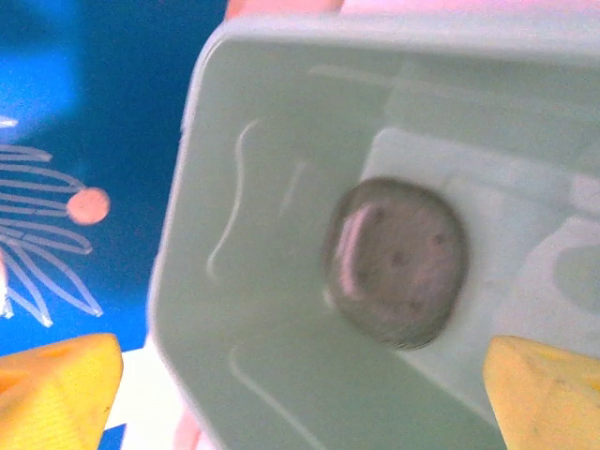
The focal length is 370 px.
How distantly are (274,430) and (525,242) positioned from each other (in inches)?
8.81

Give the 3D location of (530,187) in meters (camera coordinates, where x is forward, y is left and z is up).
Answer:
(0.272, -0.173, 0.028)

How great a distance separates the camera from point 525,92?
277 mm

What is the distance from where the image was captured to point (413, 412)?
11.03 inches

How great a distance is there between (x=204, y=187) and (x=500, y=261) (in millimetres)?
235

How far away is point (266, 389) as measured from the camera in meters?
0.269

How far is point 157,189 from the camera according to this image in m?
0.377

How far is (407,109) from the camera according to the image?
345mm

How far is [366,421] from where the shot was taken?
0.858ft

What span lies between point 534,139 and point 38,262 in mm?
431

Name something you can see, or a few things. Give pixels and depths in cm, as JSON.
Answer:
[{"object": "bin", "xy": [253, 235], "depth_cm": 32.3}, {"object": "plate", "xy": [396, 262], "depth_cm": 34.6}]

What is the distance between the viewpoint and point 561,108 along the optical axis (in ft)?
0.855

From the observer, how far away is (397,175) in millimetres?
351

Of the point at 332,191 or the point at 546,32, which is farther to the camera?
the point at 332,191

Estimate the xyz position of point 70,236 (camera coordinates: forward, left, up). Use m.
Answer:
(0.344, 0.214, -0.011)

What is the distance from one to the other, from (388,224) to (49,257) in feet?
1.047

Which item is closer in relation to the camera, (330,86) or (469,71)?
(330,86)

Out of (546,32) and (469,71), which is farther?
(469,71)
